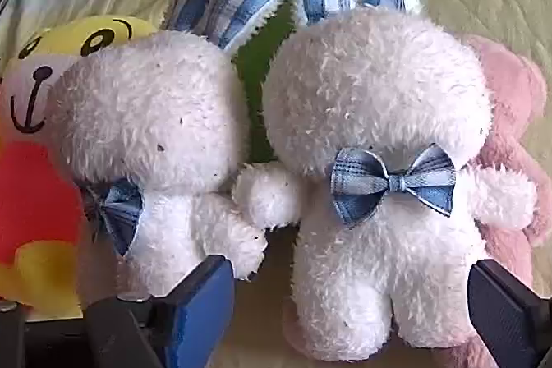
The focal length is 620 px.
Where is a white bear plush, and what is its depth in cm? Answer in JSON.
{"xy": [374, 101], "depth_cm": 19.2}
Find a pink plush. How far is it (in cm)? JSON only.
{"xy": [515, 83], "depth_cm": 26.1}
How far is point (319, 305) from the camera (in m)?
0.211
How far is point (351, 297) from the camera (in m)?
0.208
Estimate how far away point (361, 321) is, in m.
0.209
